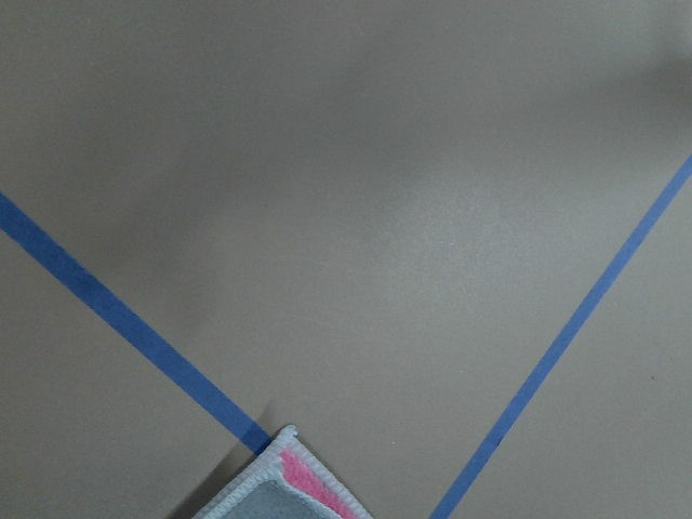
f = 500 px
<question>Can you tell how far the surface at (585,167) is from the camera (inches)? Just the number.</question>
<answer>11.9</answer>
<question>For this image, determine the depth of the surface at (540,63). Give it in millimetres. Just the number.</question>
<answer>290</answer>
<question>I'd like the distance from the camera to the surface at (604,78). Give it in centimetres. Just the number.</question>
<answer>30.7</answer>
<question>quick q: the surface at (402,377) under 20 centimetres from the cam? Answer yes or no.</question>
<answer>no</answer>
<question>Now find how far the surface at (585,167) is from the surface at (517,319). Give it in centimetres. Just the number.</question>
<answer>10.3</answer>
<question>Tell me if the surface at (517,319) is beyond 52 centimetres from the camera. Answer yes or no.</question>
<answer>no</answer>
